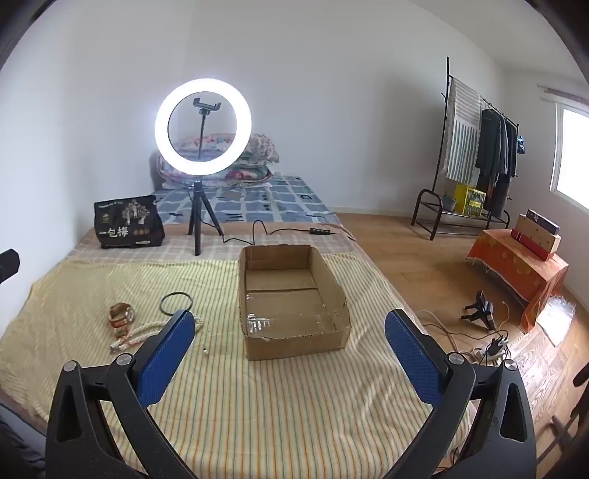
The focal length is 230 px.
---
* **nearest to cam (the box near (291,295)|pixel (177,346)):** pixel (177,346)
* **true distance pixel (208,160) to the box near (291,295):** 397 mm
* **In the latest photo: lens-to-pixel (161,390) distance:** 65 mm
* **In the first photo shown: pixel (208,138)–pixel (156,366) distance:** 1367 mm
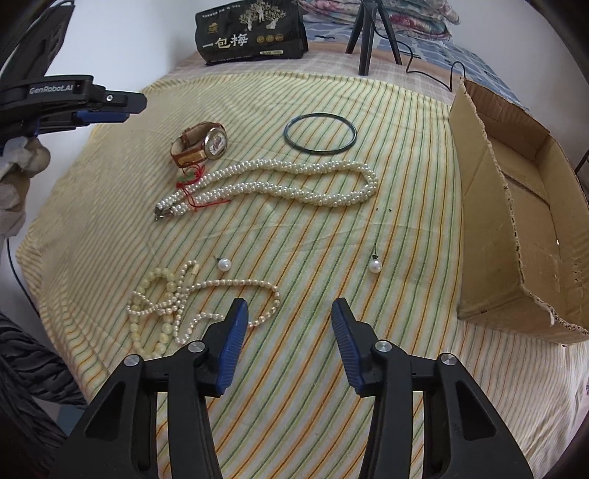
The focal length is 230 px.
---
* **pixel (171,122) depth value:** 247 mm
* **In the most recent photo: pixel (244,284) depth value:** 140 mm
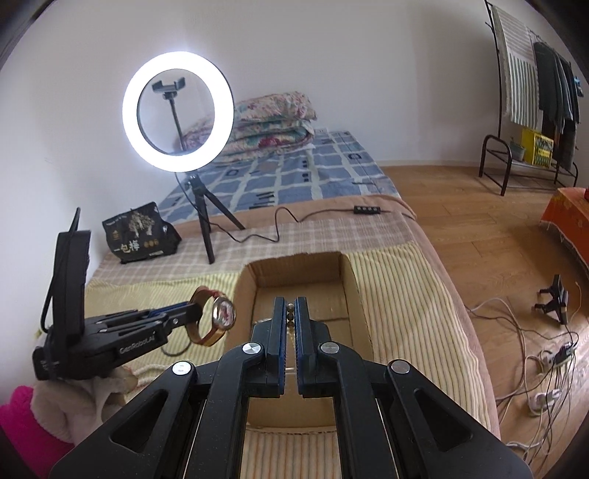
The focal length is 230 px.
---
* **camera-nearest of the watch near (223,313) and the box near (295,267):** the watch
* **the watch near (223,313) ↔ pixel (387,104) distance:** 1687 mm
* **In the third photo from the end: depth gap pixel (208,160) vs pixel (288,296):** 83 mm
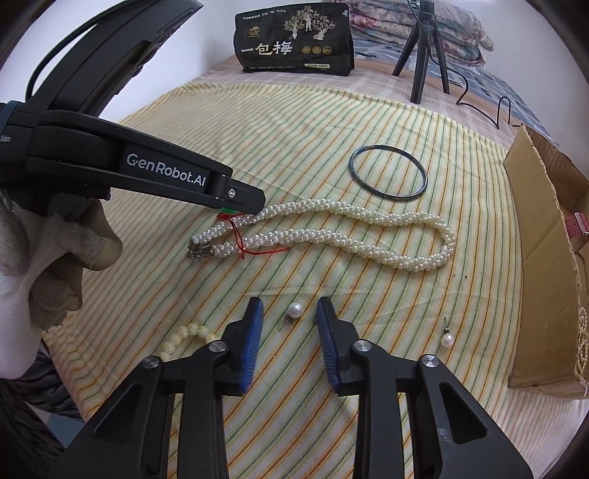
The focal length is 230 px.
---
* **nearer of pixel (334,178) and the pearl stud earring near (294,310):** the pearl stud earring near (294,310)
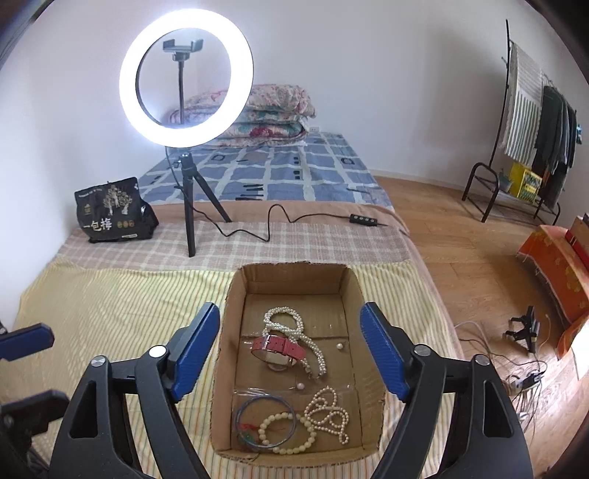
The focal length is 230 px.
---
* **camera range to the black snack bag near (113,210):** 418 mm
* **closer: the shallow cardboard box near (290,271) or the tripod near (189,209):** the shallow cardboard box
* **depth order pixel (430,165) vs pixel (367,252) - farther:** pixel (430,165)
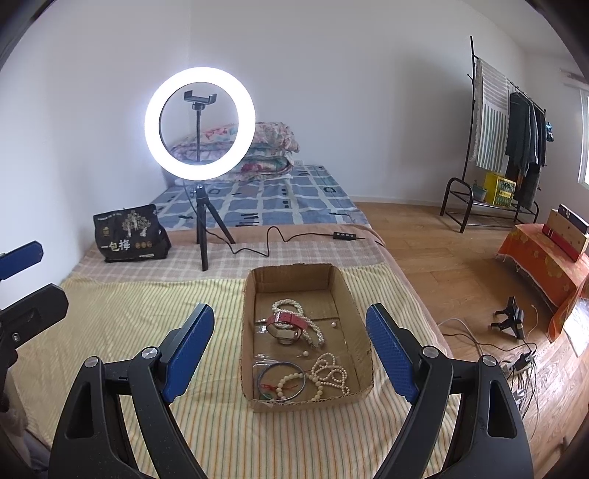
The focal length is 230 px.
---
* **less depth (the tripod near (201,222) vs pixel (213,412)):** pixel (213,412)
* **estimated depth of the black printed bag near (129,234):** 514 mm
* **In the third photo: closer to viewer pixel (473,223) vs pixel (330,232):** pixel (330,232)
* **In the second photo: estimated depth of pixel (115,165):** 228 mm
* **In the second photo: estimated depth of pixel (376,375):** 64 mm
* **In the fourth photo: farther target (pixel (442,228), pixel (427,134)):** pixel (427,134)
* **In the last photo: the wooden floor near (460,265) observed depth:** 1057 mm
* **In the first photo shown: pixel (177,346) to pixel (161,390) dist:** 24 mm
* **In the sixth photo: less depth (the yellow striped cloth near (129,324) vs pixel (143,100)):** the yellow striped cloth near (129,324)
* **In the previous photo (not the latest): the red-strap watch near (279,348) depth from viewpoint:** 231 mm
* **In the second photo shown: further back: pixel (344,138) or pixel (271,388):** pixel (344,138)
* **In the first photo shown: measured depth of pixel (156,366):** 66 mm
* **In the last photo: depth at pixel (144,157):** 911 mm
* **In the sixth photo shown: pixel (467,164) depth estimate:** 1333 mm
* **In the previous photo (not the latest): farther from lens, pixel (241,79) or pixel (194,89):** pixel (194,89)
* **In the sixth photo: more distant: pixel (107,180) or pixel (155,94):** pixel (107,180)
